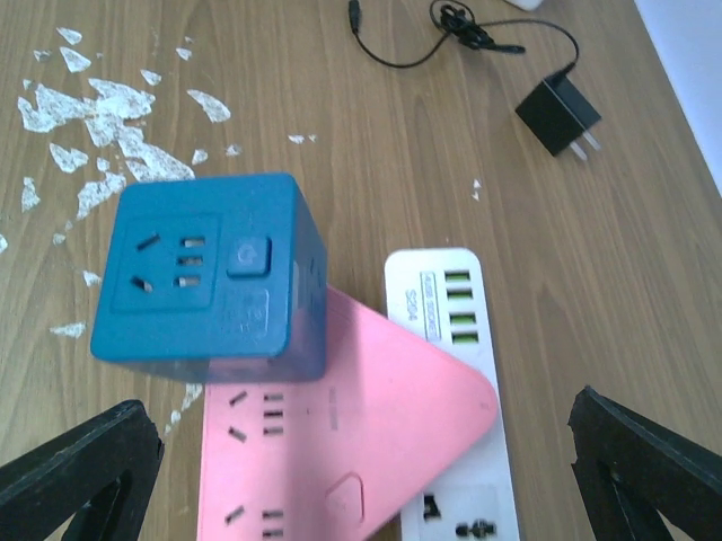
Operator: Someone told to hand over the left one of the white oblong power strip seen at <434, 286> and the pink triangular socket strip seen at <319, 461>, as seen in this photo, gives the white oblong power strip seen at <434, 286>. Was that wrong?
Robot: yes
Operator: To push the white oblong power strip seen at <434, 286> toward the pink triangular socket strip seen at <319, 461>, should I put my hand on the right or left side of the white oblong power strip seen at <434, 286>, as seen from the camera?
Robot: right
